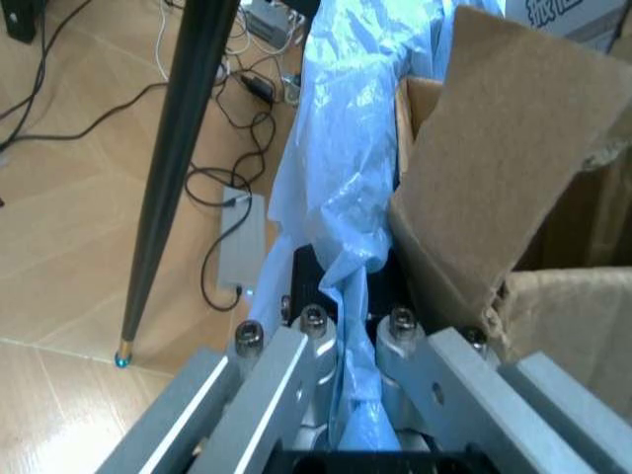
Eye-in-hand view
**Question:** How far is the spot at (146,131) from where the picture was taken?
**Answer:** The depth is 1026 millimeters.

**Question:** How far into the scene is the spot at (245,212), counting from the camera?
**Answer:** 1024 millimeters.

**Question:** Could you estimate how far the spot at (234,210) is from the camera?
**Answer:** Looks like 1010 millimeters.

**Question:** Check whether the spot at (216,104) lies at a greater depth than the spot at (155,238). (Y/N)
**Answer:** Y

